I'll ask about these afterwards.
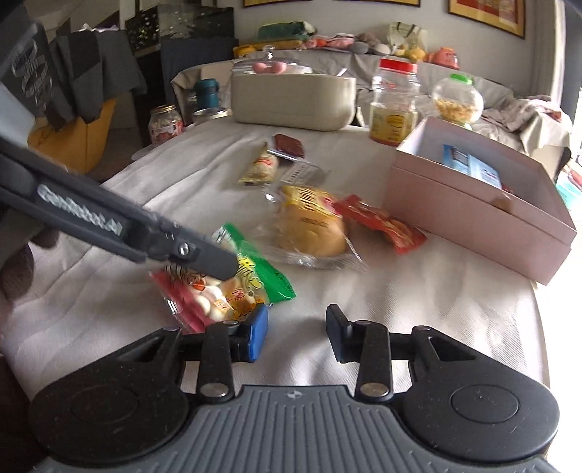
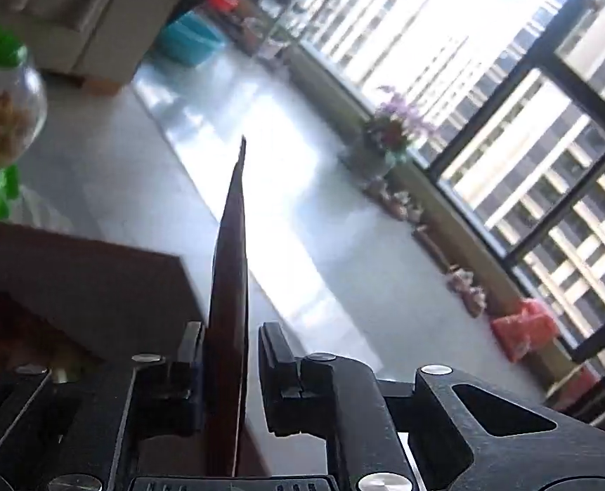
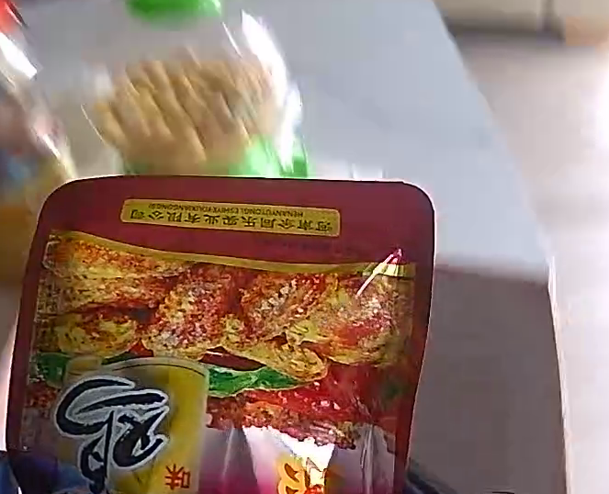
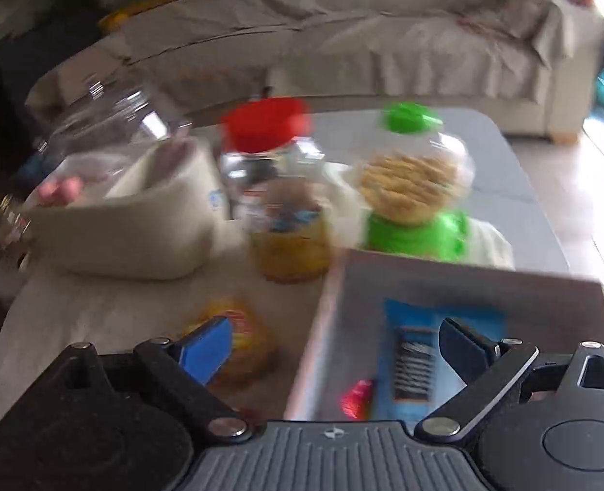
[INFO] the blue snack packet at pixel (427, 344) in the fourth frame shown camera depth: 9 inches
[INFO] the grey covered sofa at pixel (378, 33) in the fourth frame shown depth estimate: 48 inches
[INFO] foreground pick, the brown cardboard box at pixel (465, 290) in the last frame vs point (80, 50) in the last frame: The brown cardboard box at pixel (465, 290) in the last frame
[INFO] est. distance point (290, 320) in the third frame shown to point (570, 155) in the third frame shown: 50 inches
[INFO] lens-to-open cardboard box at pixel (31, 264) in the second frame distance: 11 inches
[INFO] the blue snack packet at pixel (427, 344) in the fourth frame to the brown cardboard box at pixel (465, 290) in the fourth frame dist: 2 inches
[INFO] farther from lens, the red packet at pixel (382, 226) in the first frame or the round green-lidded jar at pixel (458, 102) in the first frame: The round green-lidded jar
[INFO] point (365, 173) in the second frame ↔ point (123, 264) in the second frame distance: 100 inches
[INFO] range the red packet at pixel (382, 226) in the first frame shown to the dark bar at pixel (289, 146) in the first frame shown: 8 inches
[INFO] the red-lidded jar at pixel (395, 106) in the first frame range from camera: 15 inches
